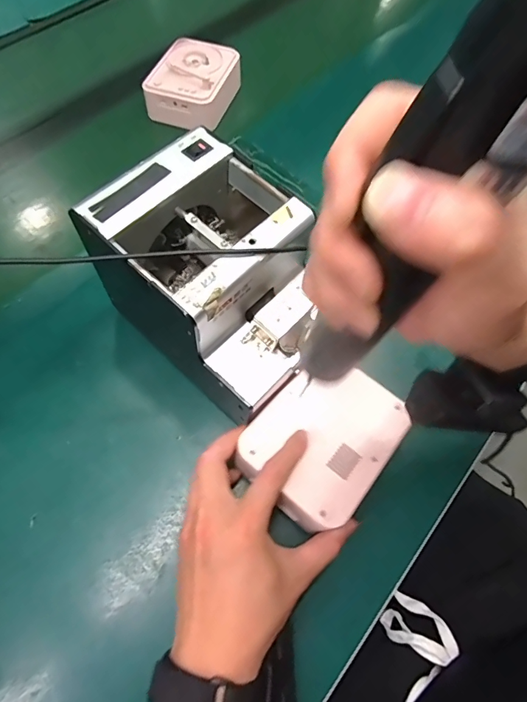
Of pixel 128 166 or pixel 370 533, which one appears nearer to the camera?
pixel 370 533

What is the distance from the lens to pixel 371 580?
0.361 m

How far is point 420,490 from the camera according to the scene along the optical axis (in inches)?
15.27

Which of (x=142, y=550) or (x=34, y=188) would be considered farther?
(x=34, y=188)

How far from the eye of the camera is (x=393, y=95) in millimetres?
137

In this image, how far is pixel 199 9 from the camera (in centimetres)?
111.5

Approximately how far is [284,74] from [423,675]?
140.1 cm

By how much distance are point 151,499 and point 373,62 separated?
130.1cm

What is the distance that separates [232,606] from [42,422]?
0.236m

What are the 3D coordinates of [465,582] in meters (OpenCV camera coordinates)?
(0.210, 0.241, 0.431)

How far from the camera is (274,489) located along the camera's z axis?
287mm

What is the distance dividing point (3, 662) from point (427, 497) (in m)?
0.364

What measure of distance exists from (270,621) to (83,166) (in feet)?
3.007

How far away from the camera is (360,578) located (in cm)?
36.1

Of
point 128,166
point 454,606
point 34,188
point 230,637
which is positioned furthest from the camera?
point 128,166

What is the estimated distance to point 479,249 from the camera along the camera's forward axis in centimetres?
11.2

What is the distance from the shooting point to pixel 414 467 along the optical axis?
1.294ft

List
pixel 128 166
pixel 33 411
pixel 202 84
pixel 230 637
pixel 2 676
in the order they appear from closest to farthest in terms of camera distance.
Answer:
1. pixel 230 637
2. pixel 2 676
3. pixel 33 411
4. pixel 202 84
5. pixel 128 166

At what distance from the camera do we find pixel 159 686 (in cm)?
25.0

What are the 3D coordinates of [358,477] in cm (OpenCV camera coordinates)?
(7.2, 9.7, 31.4)

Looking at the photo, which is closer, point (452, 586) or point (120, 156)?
point (452, 586)

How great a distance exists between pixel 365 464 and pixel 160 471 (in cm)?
17.6

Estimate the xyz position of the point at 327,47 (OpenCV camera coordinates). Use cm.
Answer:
(17.7, -84.2, 114.7)
